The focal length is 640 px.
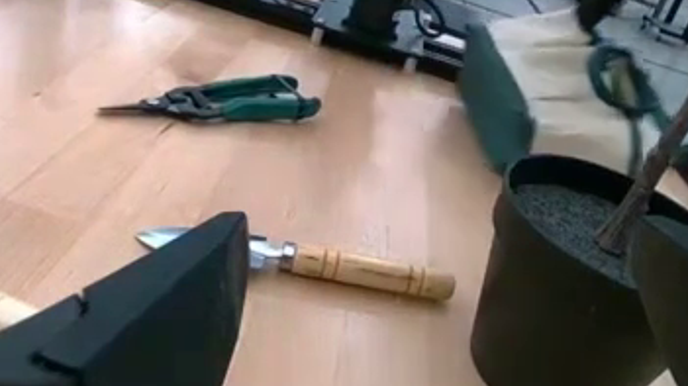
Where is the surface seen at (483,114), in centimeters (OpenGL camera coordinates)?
(12.7, 7.1, -56.7)

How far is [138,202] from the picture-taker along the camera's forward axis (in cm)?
36.5

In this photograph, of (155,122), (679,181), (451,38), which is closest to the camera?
(155,122)

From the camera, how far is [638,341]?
0.26 m

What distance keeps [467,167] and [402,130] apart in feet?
0.21

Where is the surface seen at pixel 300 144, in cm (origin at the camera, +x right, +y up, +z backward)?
(-3.1, 3.7, -47.2)

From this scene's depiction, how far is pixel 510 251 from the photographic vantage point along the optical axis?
285 mm

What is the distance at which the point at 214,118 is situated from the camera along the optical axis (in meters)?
0.47

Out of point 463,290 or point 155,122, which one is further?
point 155,122

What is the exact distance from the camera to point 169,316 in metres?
0.08

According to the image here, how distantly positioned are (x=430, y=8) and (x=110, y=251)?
1.680 ft

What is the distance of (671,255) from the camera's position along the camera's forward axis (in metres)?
0.09

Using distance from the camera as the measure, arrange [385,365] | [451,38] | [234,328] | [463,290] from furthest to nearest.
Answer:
[451,38] → [463,290] → [385,365] → [234,328]

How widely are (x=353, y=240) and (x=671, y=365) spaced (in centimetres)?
29.9

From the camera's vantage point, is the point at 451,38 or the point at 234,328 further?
the point at 451,38

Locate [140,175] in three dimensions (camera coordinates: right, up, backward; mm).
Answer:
(-120, 11, -386)

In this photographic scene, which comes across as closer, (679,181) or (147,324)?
(147,324)

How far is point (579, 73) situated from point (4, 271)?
437 millimetres

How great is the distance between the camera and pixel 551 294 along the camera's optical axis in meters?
0.27

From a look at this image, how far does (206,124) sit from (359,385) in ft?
0.78

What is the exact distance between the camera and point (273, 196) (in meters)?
0.41

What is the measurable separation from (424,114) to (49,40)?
1.041ft

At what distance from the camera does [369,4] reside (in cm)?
67.4
